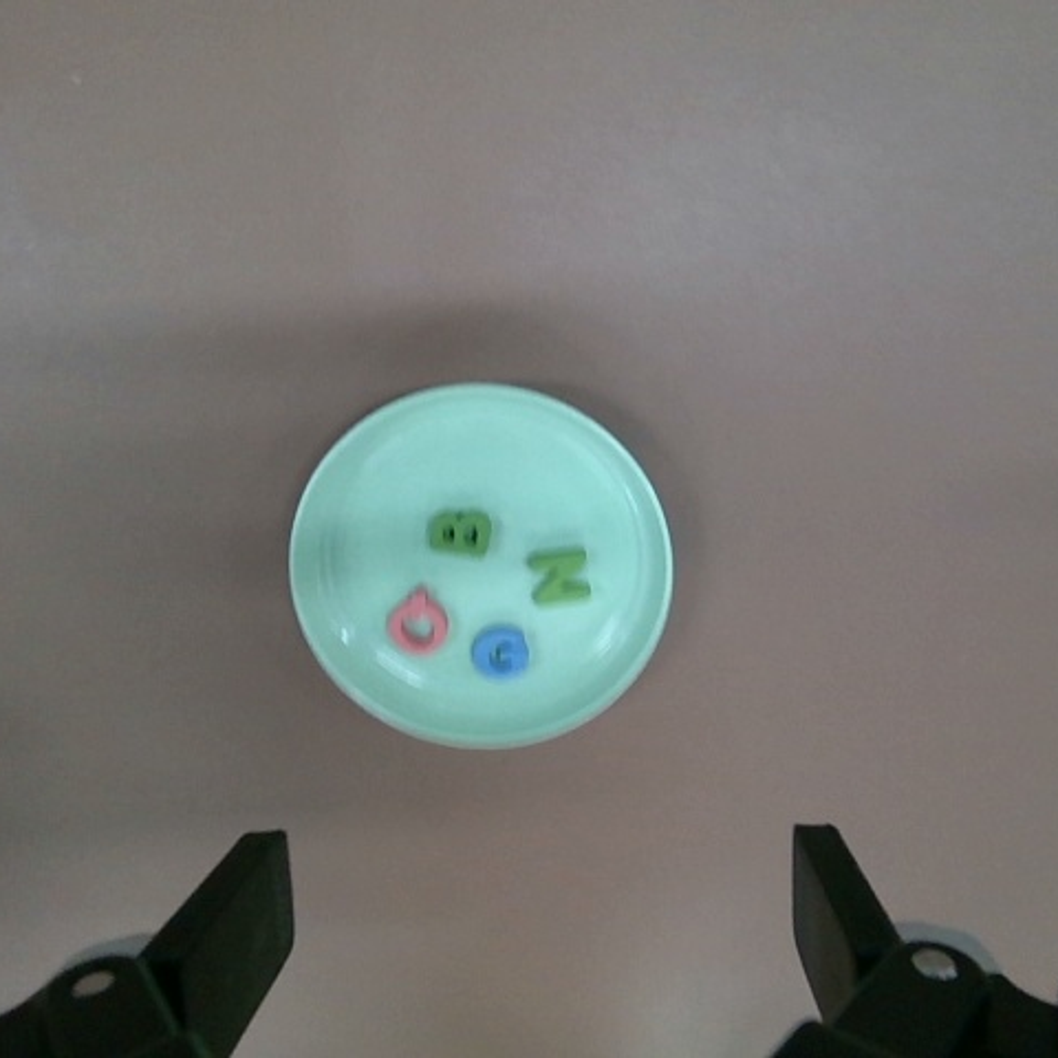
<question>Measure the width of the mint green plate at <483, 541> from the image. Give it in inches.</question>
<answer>7.7 inches</answer>
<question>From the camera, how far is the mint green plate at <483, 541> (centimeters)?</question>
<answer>46.0 centimeters</answer>
